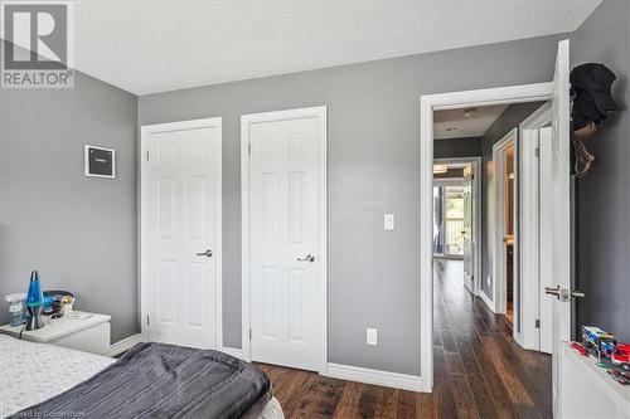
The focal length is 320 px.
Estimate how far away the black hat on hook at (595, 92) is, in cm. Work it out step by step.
Edge pixels: (593, 62), (593, 124)
Actual span ~ 30.4 cm
Apparent span = 124 - 62 = 62 px
Depth = focal length * actual span / apparent span = 320 * 30.4 / 62 = 156.9 cm
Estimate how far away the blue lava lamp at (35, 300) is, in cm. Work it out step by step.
Edge pixels: (34, 270), (35, 329)
Actual span ~ 37.0 cm
Apparent span = sqrt((35 - 34)**2 + (329 - 270)**2) = 59 px
Depth = focal length * actual span / apparent span = 320 * 37.0 / 59 = 200.7 cm
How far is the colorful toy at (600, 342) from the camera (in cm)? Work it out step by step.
Edge pixels: (581, 331), (615, 347)
Actual span ~ 16.0 cm
Apparent span = sqrt((615 - 581)**2 + (347 - 331)**2) = 38 px
Depth = focal length * actual span / apparent span = 320 * 16.0 / 38 = 134.7 cm
